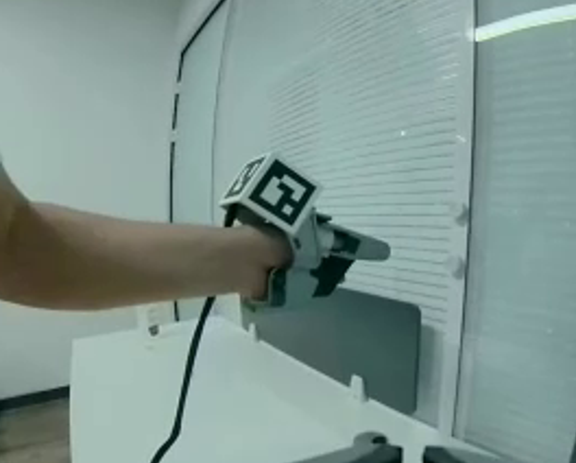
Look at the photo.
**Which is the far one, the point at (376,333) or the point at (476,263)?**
the point at (376,333)

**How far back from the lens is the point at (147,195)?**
93.5 inches

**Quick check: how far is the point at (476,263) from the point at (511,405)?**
10.0 inches

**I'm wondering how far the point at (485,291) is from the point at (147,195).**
91.6 inches

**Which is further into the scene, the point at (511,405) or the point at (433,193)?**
the point at (433,193)

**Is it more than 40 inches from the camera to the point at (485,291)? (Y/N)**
N

